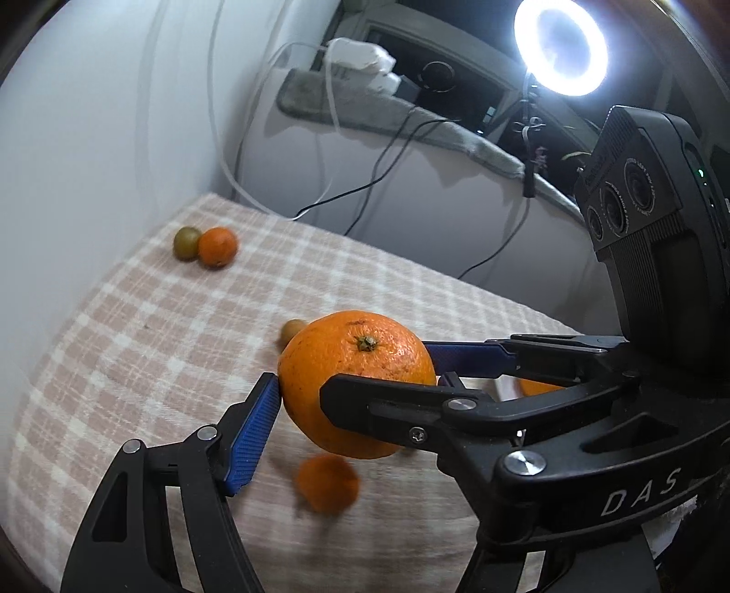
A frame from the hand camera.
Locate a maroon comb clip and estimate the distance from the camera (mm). I don't see the maroon comb clip anywhere in the frame.
I want to know how far the green fruit at pixel column 186, row 243 is from the camera. 223mm.
Where in the image do you see a small orange fruit, and how far from the camera (in mm)? column 218, row 247, 226mm
Give a pixel on a small mandarin, and its distance along the optical axis in mm. column 326, row 484, 121mm
